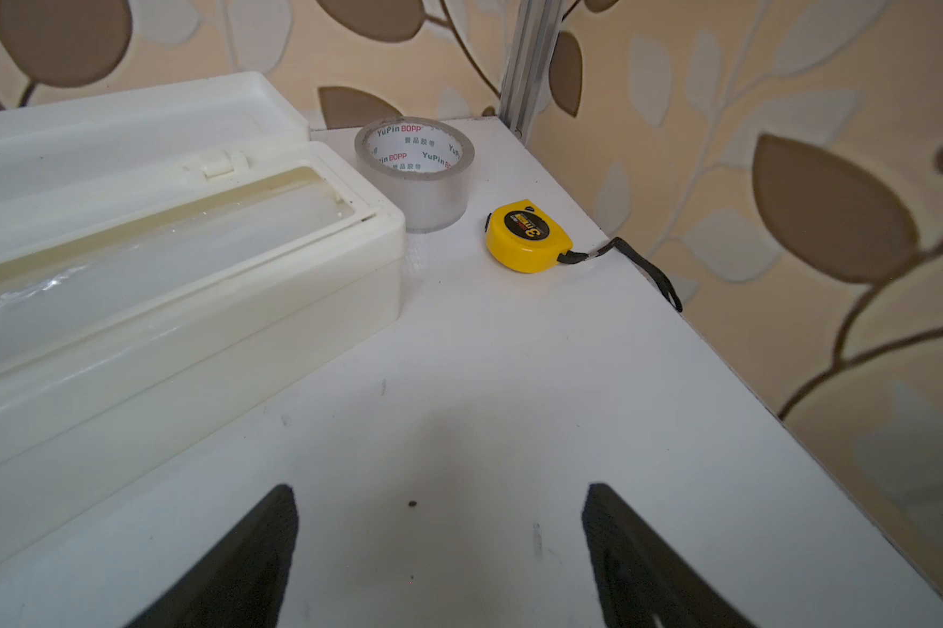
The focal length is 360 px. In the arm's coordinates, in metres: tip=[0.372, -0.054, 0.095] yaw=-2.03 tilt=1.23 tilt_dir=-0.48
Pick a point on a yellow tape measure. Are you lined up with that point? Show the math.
Yellow tape measure: pixel (527, 235)
Where the gripper would land if lowered vertically: (421, 573)
Offset right in the picture ≈ 0.072 m
Offset up in the picture ≈ 0.196 m
Picture right, in the arm's axes = (cos(yaw), sin(yaw)) = (cos(-2.03), sin(-2.03)) = (-0.443, -0.896)
Picture up, in the arm's axes = (-sin(yaw), cos(yaw)) = (0.896, -0.443)
Move = offset right × picture right + offset up × picture up = 0.072 × (-0.443, -0.896) + 0.196 × (0.896, -0.443) = (0.144, -0.151) m
Goal = tip + move = (0.372, -0.054) + (0.144, -0.151) = (0.516, -0.205) m
Length of the move = √(0.144² + (-0.151)²) = 0.209 m
Lined up (within 0.02 m)? 0.209 ≥ 0.02, so no
